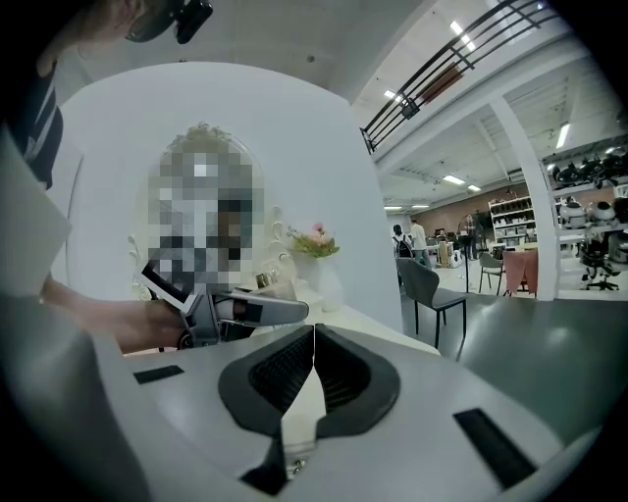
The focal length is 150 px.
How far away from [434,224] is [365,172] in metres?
5.066

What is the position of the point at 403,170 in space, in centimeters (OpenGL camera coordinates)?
(202.1, 184.3, -282.1)

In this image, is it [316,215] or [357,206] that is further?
[357,206]

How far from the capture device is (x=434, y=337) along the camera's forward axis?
1.070m

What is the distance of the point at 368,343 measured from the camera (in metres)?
0.075

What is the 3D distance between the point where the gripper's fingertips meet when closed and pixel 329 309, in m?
0.435

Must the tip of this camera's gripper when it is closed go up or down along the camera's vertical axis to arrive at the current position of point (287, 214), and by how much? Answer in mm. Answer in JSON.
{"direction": "up", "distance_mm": 195}

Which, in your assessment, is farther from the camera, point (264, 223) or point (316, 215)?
point (316, 215)

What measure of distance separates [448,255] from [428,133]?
3640mm

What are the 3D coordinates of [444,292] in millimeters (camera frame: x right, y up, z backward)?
(1178, -378, -1072)

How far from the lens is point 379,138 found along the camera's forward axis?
105.79 inches

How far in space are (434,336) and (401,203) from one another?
13.612 ft

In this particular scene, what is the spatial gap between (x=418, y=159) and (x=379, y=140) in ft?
3.173

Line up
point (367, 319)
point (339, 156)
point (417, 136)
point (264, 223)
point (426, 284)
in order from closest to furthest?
point (367, 319), point (264, 223), point (339, 156), point (426, 284), point (417, 136)

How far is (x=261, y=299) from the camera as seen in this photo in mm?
145

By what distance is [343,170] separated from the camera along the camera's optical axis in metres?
0.685

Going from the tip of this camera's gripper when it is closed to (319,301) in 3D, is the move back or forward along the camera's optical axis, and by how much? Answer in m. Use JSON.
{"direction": "forward", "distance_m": 0.313}

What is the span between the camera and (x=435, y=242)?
13.360 ft

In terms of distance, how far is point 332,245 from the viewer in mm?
533

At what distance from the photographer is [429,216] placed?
14.120ft

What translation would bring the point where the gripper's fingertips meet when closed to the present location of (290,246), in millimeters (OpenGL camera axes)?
(-79, 70, -427)

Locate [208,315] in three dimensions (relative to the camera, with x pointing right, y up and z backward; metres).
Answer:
(-0.098, -0.059, -0.114)

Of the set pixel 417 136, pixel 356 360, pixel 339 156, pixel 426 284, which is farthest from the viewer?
pixel 417 136

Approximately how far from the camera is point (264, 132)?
544mm

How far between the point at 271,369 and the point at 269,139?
0.760m

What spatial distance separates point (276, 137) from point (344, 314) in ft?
2.569

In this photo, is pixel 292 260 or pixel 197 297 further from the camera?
pixel 292 260
